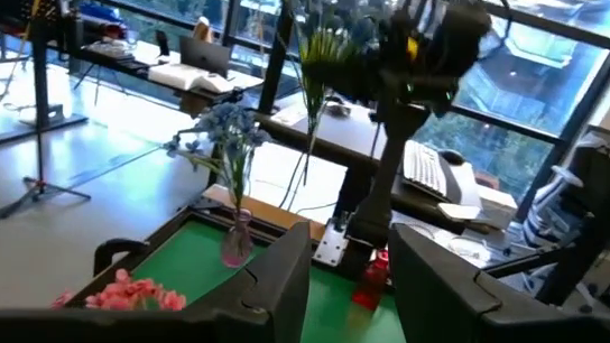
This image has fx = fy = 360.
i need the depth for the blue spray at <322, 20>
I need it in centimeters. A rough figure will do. 45 centimeters.
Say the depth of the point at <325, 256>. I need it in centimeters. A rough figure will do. 76 centimeters.
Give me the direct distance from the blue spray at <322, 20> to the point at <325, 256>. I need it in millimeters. 477 millimeters.
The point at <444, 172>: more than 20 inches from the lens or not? Yes.
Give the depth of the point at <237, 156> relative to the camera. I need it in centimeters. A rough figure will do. 57 centimeters.
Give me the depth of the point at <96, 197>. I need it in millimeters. 2181 millimeters.
